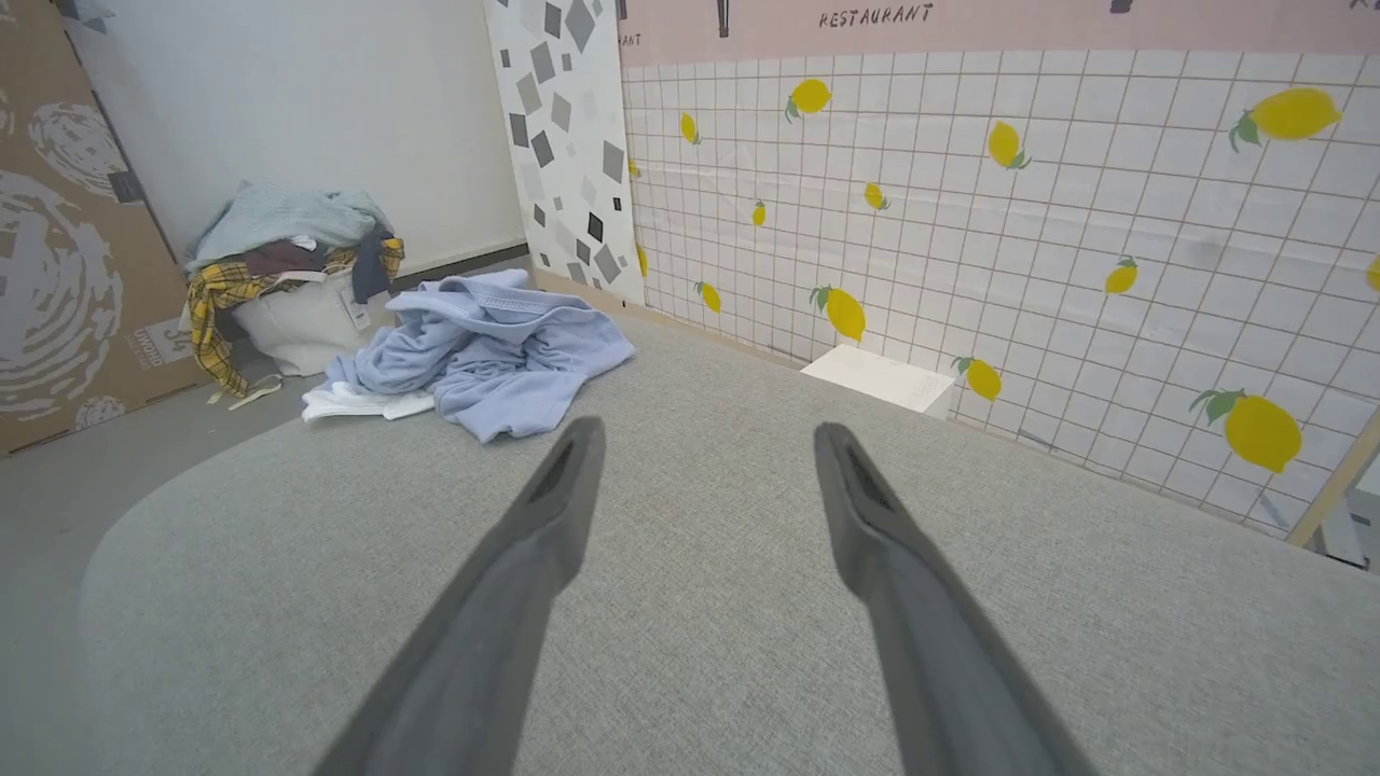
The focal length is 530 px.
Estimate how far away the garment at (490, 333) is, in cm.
44.0
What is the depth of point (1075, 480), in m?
0.350
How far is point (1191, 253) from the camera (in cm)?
62.1
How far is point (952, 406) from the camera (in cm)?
91.1
